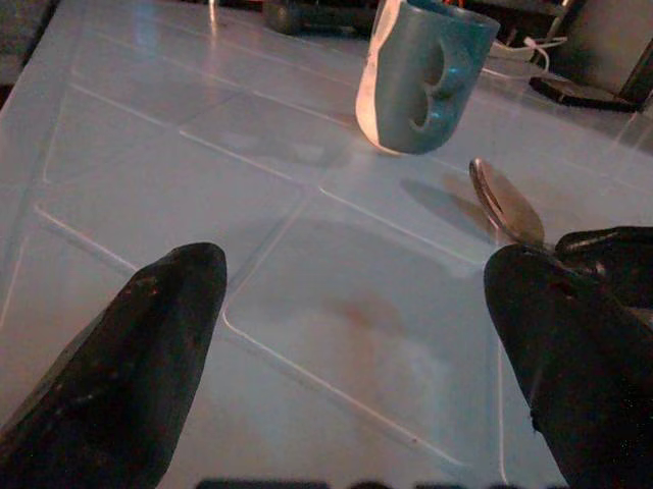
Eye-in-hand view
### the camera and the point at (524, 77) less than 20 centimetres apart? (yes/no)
no

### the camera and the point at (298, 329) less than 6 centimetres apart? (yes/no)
no

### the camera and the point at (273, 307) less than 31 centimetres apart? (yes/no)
yes

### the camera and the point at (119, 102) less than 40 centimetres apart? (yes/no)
yes

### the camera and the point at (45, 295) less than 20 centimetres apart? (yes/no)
yes

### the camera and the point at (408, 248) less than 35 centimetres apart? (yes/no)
yes

